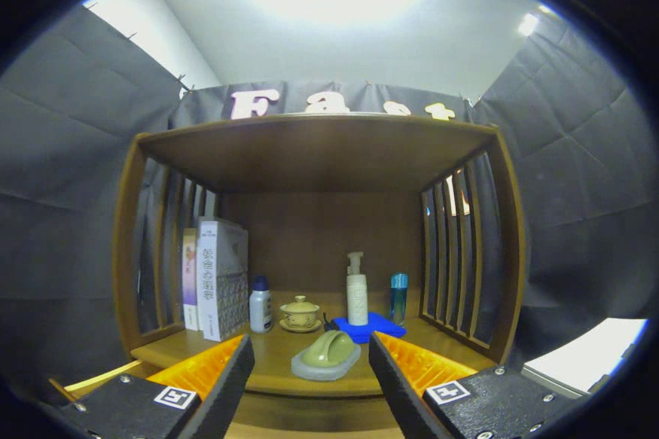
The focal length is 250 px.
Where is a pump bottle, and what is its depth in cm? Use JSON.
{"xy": [357, 294], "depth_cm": 50.0}
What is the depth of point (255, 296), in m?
0.463
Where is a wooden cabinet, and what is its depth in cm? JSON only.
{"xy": [318, 154], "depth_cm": 39.2}
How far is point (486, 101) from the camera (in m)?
0.927
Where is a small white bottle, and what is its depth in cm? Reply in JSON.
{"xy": [260, 305], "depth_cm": 45.7}
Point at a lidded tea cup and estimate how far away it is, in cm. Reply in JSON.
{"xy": [300, 315], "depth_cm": 46.3}
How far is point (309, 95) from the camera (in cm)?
120.6
